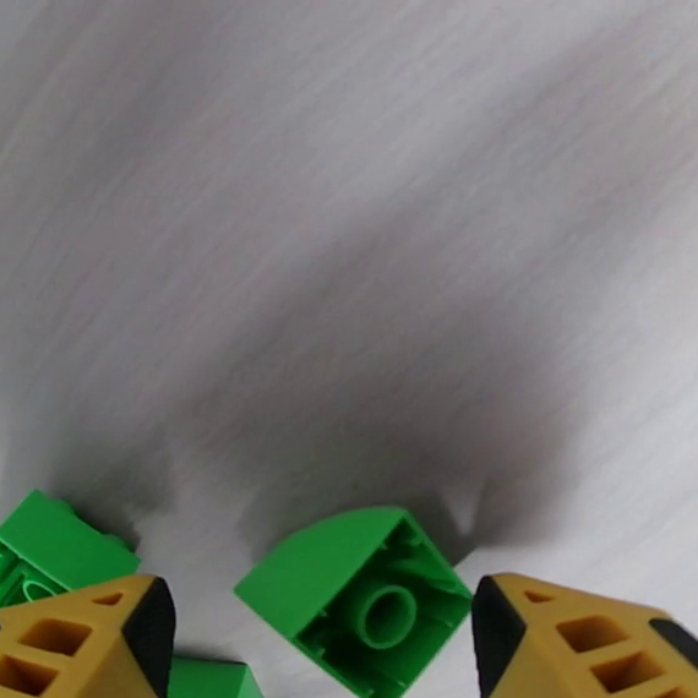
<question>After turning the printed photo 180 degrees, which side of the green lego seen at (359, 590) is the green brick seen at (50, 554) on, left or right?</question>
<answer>right</answer>
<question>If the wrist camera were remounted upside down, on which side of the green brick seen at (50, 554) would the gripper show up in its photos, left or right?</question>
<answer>left</answer>
